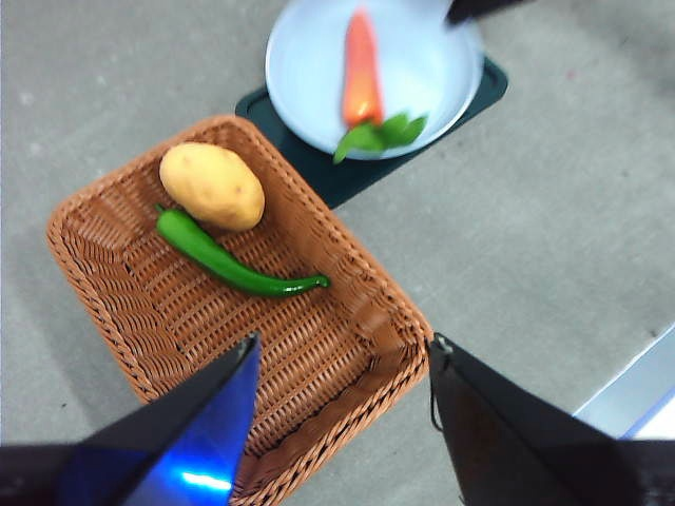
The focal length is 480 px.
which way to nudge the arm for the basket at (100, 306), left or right left
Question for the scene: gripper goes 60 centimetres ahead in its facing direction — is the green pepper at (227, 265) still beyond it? no
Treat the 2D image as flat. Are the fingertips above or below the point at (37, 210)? below
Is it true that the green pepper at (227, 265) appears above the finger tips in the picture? yes
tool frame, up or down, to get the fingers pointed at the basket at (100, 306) down
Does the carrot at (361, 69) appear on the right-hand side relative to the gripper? yes
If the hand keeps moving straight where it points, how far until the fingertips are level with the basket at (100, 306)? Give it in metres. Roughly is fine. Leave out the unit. 0.22
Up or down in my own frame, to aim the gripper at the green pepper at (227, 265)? down
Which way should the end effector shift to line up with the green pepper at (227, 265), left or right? left
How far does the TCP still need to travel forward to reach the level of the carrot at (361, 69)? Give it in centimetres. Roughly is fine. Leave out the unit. 44
